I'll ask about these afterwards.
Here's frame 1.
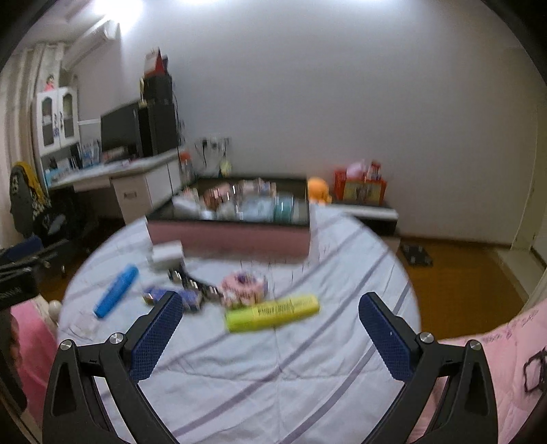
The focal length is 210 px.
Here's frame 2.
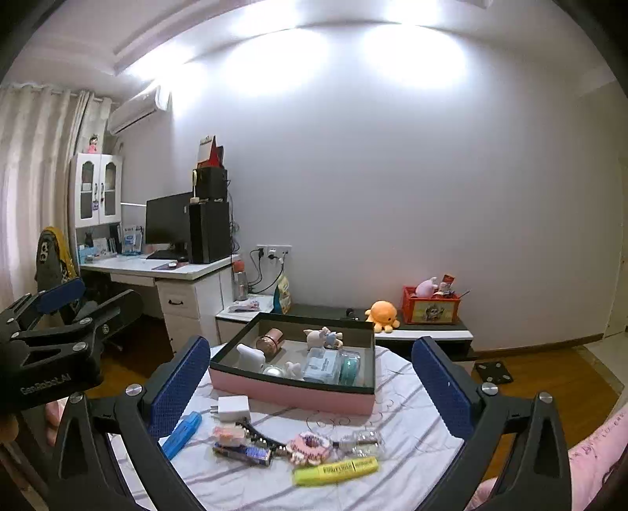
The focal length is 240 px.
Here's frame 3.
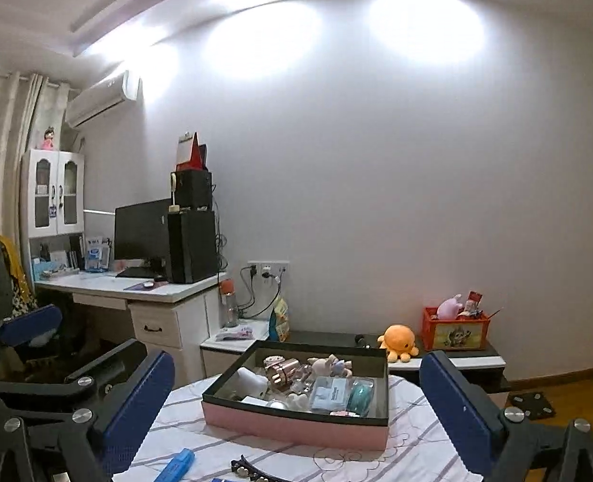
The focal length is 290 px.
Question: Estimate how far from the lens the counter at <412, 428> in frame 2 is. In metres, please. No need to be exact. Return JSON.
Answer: {"result_m": 0.28}

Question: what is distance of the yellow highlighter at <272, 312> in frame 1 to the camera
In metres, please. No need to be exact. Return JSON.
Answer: {"result_m": 0.21}

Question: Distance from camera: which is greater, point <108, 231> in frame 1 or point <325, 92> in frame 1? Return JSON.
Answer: {"result": "point <108, 231> in frame 1"}

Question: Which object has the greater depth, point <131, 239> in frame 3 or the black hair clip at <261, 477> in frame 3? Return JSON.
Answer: {"result": "point <131, 239> in frame 3"}

